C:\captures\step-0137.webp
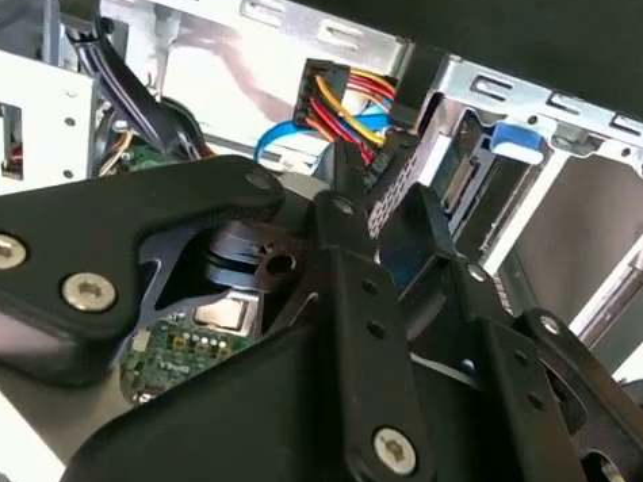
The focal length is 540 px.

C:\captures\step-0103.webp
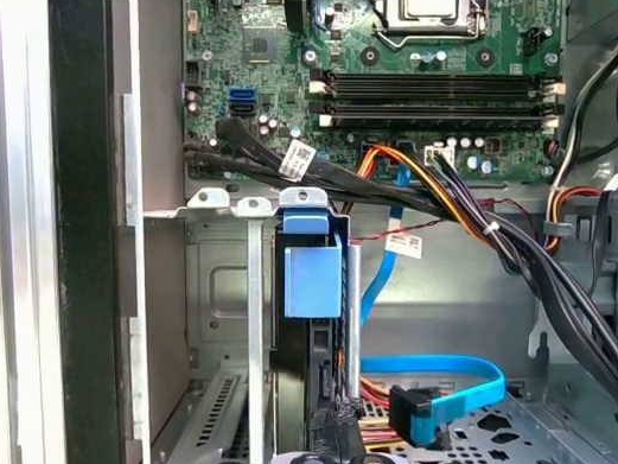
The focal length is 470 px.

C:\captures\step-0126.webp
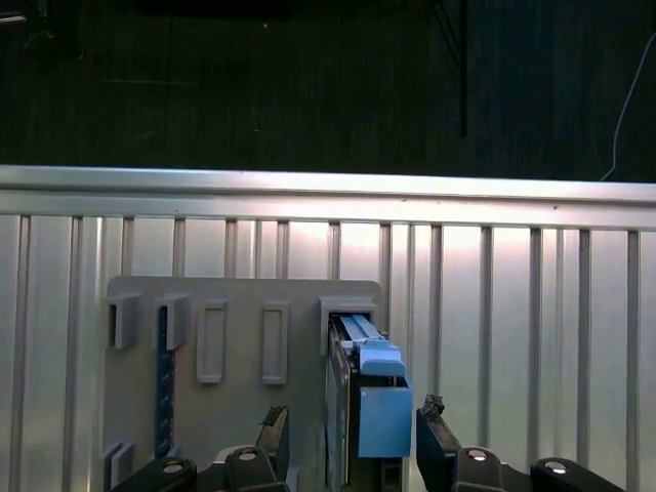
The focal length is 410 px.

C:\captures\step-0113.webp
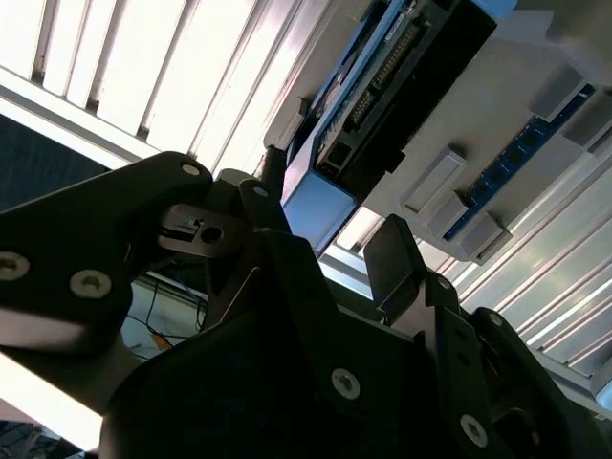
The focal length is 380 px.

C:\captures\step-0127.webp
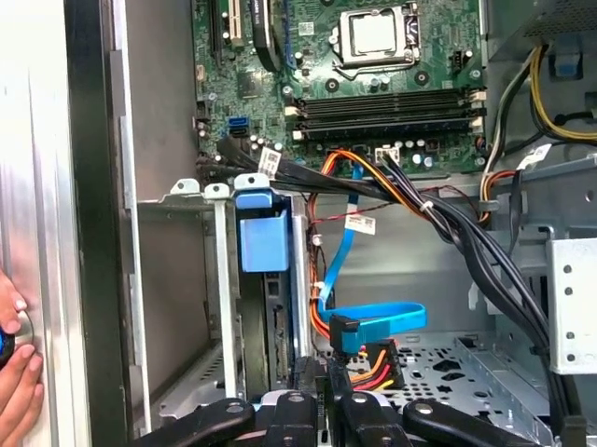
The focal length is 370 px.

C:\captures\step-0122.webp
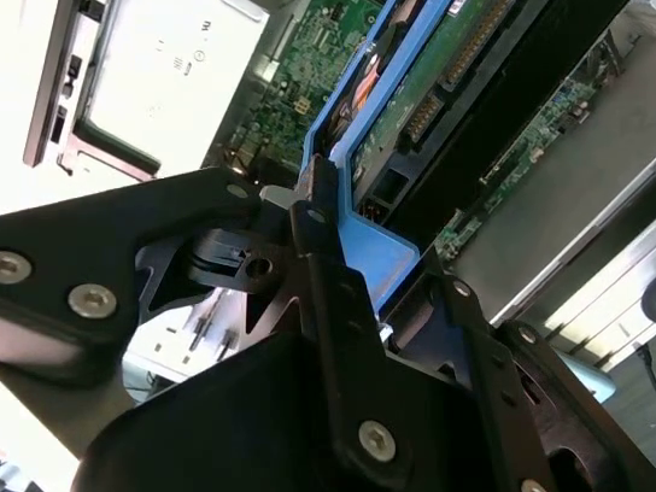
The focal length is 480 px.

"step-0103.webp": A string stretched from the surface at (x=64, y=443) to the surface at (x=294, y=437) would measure 8.2 centimetres.
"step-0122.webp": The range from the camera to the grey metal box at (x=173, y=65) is 27.7 centimetres.
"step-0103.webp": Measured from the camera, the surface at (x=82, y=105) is 15.2 centimetres away.
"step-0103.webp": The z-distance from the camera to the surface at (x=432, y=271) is 33.3 centimetres.
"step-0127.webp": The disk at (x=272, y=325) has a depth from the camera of 18.7 centimetres.
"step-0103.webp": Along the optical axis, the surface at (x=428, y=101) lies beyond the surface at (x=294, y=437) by 12.6 centimetres.
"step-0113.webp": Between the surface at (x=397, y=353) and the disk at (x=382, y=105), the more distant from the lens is the disk at (x=382, y=105).
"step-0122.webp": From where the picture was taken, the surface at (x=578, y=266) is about 31.2 centimetres away.
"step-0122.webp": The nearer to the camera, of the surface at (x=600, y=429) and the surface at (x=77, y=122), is the surface at (x=600, y=429).
